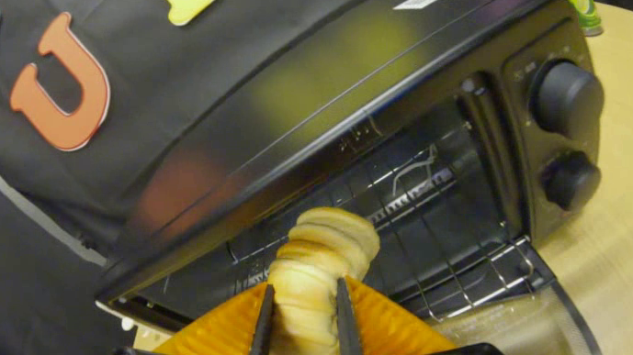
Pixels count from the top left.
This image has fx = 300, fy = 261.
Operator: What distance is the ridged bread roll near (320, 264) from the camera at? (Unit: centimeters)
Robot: 14.0cm
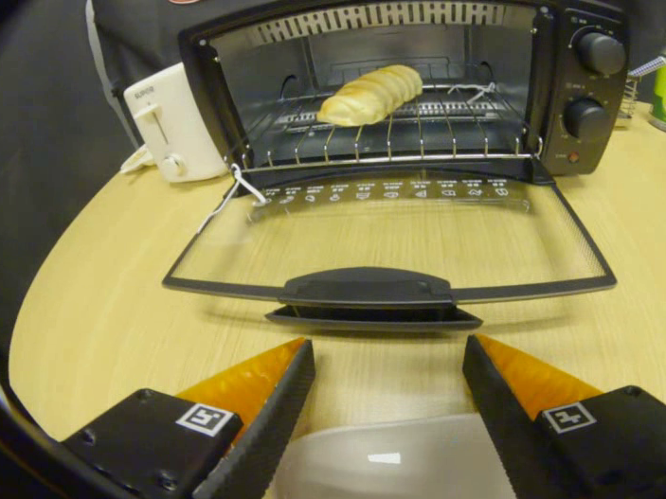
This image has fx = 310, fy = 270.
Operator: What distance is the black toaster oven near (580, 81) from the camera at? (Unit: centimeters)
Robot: 12.0cm
